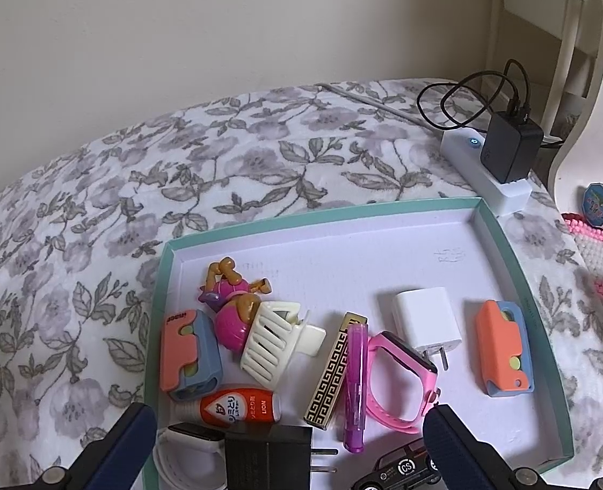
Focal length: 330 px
Determine whether the floral bed cover located at (66, 275) is positioned farther from the camera than pixel (19, 171). Not visible? Then just say 'skip'. Answer: no
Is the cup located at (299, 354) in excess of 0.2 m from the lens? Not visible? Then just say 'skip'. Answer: skip
Where in the image do you see a white charger, and how far from the camera (in meters)? Not visible? Then just say 'skip'. Answer: (423, 318), 0.211 m
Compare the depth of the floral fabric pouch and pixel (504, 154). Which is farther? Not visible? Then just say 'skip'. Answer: skip
What is the direct line distance between the cream hair clip located at (276, 343) and pixel (299, 282)? Not visible? Then just say 'skip'. Answer: 0.085 m
Depth estimate for the shallow teal-rimmed tray located at (517, 275), please. Not visible? Then just say 'skip'. Answer: 0.229 m
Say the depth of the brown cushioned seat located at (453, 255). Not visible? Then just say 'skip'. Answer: skip
